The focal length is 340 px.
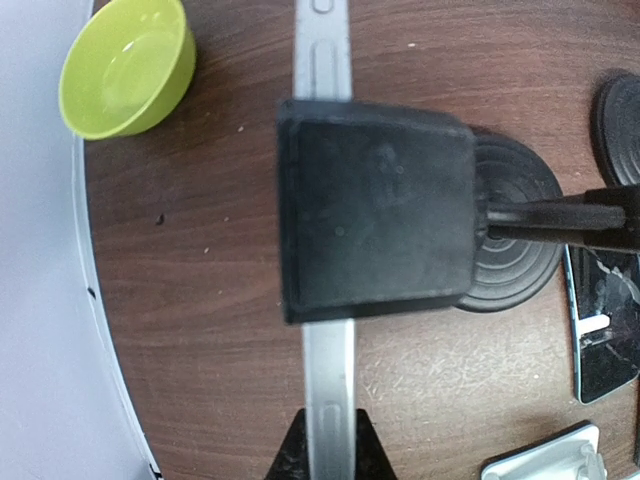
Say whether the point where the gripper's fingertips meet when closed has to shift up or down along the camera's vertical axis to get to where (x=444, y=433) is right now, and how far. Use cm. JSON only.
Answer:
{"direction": "down", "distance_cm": 8.3}

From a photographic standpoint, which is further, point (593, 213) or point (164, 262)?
point (164, 262)

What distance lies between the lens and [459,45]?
0.630 ft

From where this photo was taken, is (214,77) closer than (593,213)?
No

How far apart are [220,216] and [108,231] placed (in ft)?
0.35

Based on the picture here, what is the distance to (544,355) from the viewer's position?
7.96 inches

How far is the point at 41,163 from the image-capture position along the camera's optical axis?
0.771ft

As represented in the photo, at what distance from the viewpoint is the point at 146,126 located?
0.19 meters

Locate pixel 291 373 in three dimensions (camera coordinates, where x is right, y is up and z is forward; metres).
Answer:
(-0.026, -0.085, 0.223)

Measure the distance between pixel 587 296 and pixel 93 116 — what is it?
0.38 metres

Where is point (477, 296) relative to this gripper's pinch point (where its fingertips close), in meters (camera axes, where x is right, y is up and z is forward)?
(0.089, 0.025, 0.097)

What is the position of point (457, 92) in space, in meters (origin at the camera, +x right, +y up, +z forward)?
(0.085, 0.104, 0.196)

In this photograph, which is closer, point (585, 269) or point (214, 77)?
point (585, 269)

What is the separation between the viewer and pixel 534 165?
0.593 ft

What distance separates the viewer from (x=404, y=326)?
8.34 inches

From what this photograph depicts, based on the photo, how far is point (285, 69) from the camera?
0.21m

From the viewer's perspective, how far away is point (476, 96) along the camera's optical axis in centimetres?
19.4

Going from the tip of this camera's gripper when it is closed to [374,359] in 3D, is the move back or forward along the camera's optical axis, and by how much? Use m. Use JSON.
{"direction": "forward", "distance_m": 0.123}

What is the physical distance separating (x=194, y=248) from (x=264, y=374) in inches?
4.01

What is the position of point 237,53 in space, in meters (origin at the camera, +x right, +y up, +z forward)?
(-0.066, 0.142, 0.209)

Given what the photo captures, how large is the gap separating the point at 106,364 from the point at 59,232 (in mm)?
146

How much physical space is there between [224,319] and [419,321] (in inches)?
5.24

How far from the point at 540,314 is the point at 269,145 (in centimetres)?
21.9

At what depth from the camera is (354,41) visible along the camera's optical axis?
0.657 ft

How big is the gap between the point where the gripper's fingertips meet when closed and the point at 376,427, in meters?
0.15
